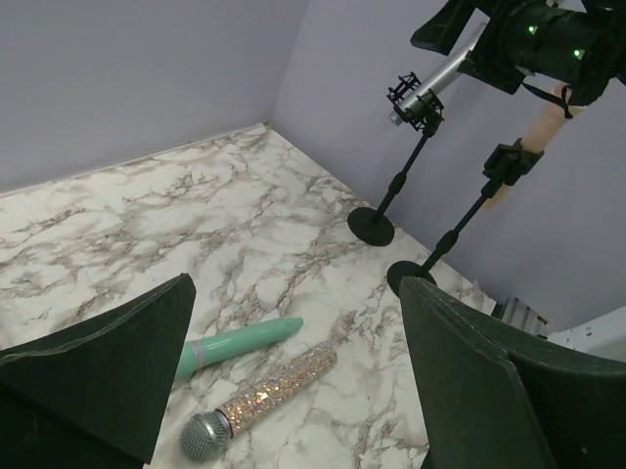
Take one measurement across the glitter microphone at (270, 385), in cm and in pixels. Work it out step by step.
True size ~ 23.1 cm
Endpoints: (184, 452), (325, 343)
Size in pixels = sqrt((325 - 184)**2 + (452 - 343)**2) = 178 px
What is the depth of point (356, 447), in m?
0.504
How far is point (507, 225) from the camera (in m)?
0.798
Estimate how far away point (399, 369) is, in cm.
61.4
